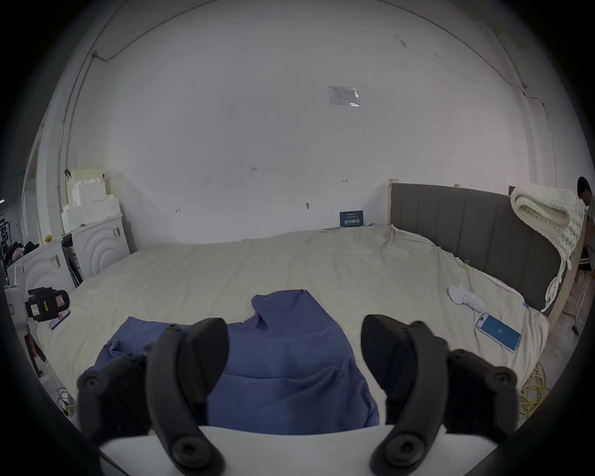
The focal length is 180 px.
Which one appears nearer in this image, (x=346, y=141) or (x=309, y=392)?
(x=309, y=392)

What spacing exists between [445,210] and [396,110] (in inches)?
37.61

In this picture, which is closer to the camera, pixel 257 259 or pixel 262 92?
pixel 257 259

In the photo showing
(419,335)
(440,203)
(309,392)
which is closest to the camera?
(419,335)

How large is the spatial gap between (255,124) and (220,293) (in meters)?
1.050

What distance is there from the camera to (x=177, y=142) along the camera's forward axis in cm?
98.0

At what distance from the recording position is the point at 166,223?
3.790 ft

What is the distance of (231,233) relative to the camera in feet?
3.946

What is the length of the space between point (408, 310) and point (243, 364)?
0.413 meters

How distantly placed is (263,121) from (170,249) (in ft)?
3.575

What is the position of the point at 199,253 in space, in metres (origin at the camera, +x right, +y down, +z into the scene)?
(-0.583, 0.089, 0.936)

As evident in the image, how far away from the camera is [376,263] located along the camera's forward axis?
25.04 inches

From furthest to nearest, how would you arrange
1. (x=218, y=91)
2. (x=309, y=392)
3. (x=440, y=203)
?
(x=218, y=91)
(x=440, y=203)
(x=309, y=392)

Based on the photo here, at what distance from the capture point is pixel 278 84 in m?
0.908

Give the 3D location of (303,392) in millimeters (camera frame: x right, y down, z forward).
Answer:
(9, 251, 216)

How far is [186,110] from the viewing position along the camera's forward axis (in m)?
0.907

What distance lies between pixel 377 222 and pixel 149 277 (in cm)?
146.6

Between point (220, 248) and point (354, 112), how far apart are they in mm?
1281

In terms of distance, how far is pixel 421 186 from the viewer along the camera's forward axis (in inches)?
29.16

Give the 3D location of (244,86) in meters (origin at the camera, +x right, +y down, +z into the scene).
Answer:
(-0.374, -1.063, 0.894)

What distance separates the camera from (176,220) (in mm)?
1154

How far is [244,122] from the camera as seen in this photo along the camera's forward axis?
0.986 metres

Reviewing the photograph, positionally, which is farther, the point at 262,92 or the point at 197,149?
the point at 197,149
